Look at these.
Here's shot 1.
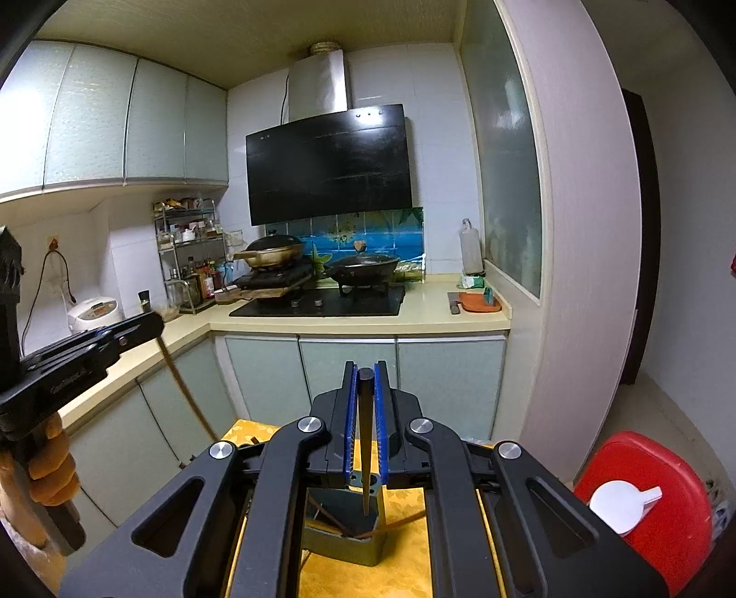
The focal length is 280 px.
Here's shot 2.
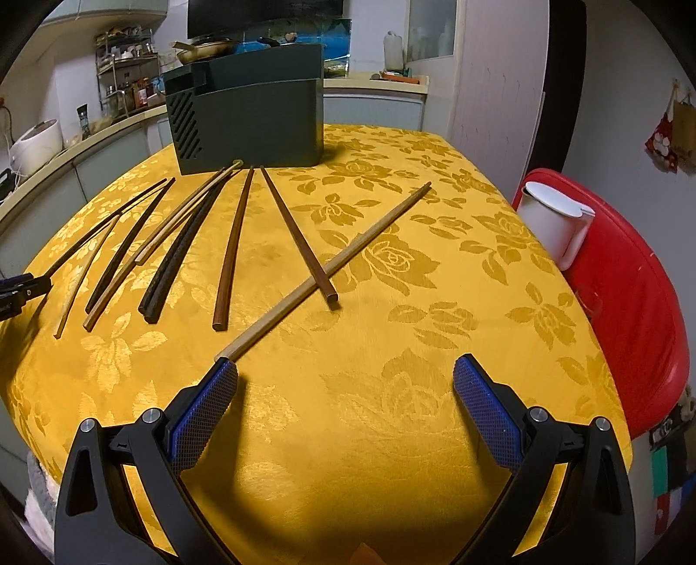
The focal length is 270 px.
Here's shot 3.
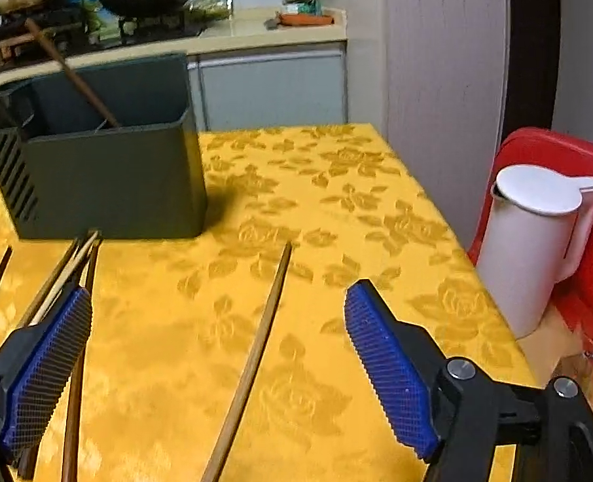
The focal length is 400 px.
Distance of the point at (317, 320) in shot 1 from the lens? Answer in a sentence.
From the look of it, the point at (317, 320) in shot 1 is 40.3 inches from the camera.
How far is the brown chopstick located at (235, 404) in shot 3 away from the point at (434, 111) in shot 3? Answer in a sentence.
The actual distance between the brown chopstick located at (235, 404) in shot 3 and the point at (434, 111) in shot 3 is close to 30.1 inches.
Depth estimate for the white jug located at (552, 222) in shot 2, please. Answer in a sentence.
The white jug located at (552, 222) in shot 2 appears at a camera distance of 14.2 inches.
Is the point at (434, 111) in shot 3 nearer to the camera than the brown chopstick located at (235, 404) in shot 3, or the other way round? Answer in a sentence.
Comparing the brown chopstick located at (235, 404) in shot 3 and the point at (434, 111) in shot 3, the smaller distance from the camera belongs to the brown chopstick located at (235, 404) in shot 3.
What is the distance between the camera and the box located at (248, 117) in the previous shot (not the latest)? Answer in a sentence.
The distance between the camera and the box located at (248, 117) in the previous shot (not the latest) comes out to 10.2 inches.
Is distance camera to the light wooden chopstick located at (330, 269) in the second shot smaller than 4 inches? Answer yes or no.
no
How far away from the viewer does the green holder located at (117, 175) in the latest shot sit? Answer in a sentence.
The z-distance from the camera to the green holder located at (117, 175) in the latest shot is 12.6 inches.
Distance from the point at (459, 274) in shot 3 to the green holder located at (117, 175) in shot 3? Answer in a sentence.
The estimated distance from the point at (459, 274) in shot 3 to the green holder located at (117, 175) in shot 3 is 11.9 inches.
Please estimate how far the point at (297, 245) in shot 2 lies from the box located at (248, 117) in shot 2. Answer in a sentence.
The estimated distance from the box located at (248, 117) in shot 2 to the point at (297, 245) in shot 2 is 8.0 inches.
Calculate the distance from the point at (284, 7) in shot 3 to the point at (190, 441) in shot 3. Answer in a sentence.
The point at (284, 7) in shot 3 and the point at (190, 441) in shot 3 sit about 55.1 inches from each other.
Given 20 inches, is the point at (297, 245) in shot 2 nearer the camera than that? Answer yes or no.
yes
